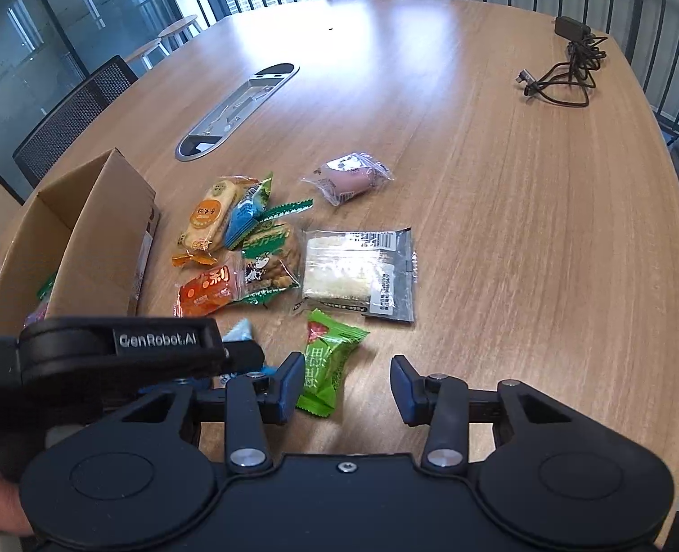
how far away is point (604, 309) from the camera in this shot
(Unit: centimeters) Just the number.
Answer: 18.9
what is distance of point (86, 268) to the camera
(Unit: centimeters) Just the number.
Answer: 20.9
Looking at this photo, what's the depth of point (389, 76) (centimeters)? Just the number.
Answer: 38.9
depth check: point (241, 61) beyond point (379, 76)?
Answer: Yep.
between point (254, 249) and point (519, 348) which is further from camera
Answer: point (254, 249)
